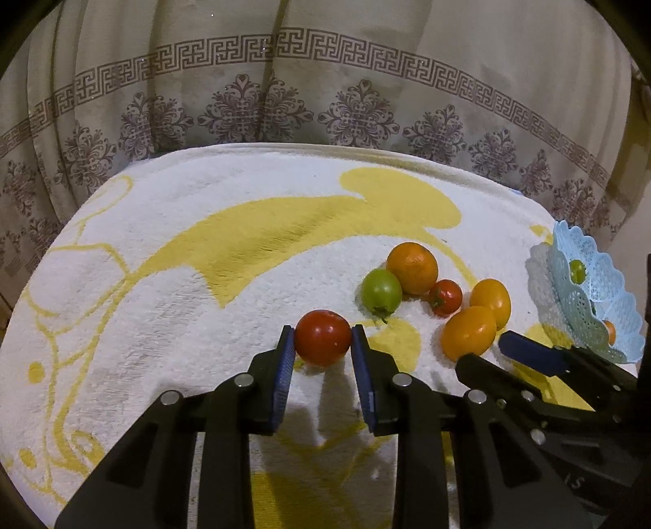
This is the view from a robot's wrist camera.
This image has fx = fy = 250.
Comparing the green fruit located at (381, 287) and the small red tomato located at (322, 337), the more distant object is the green fruit.
A straight line from the green fruit located at (381, 287) to the small red tomato located at (322, 337) would be 2.4 inches long.
The green fruit located at (381, 287) has a width of 1.1 inches.
As far as I can tell, the white-and-yellow cloth is 6.1 inches from the camera.
